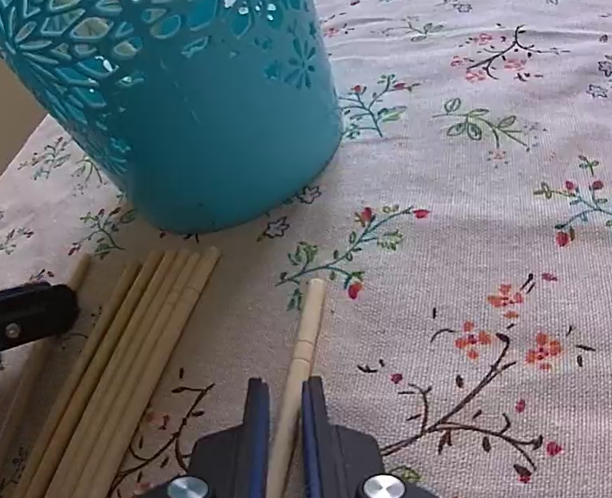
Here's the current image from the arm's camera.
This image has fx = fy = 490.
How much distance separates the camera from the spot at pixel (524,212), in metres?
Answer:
0.146 m.
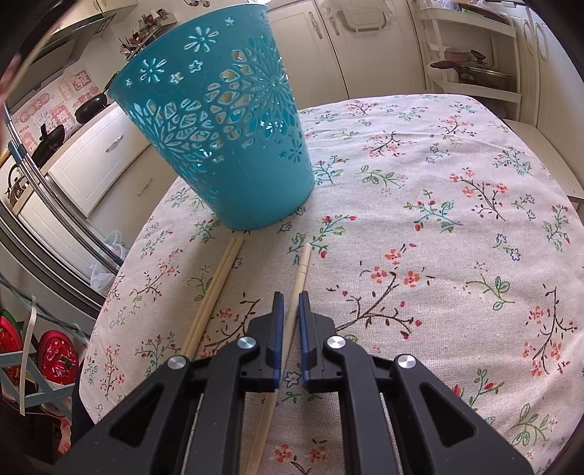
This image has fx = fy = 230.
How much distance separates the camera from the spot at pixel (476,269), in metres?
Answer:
0.098 m.
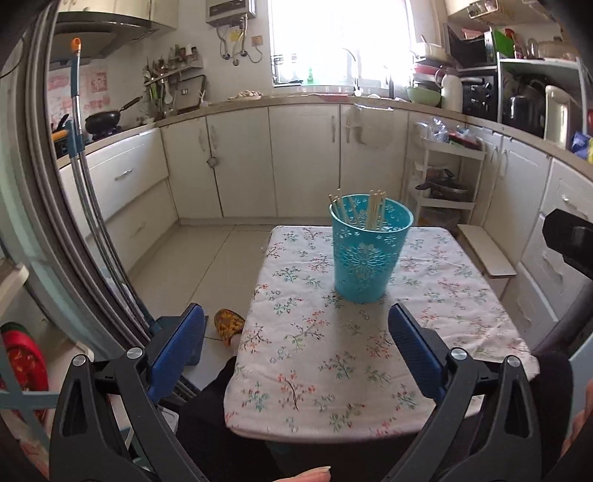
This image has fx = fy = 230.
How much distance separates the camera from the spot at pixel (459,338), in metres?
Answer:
0.286 m.
